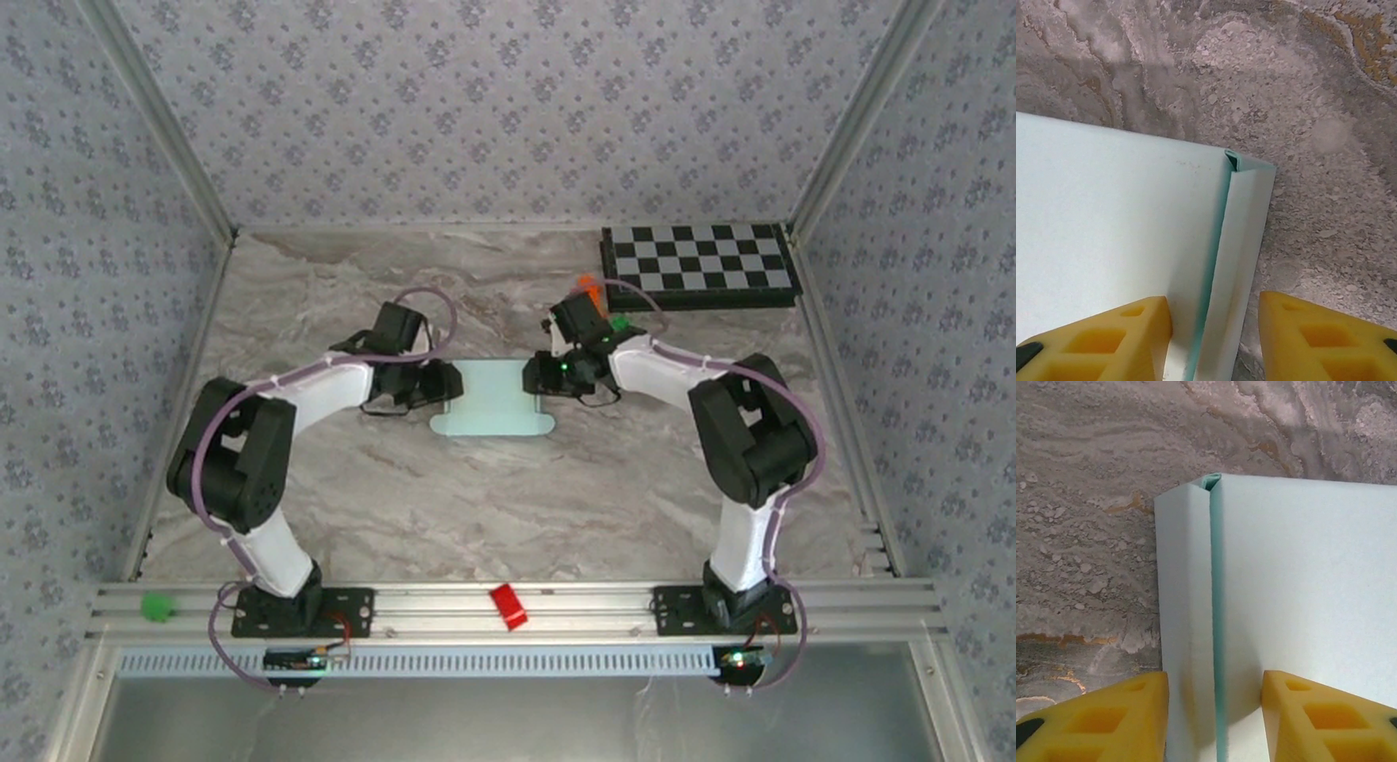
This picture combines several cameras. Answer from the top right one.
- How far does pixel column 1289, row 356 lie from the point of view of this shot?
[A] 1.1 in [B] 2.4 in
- B
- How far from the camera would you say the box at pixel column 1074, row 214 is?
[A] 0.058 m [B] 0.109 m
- B
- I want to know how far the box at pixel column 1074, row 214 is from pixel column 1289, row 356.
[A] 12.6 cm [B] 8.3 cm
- B
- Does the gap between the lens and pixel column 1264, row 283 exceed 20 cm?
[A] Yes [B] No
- B
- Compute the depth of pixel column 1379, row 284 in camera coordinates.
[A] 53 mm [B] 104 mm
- B
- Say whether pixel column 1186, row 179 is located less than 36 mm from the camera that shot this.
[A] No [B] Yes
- A
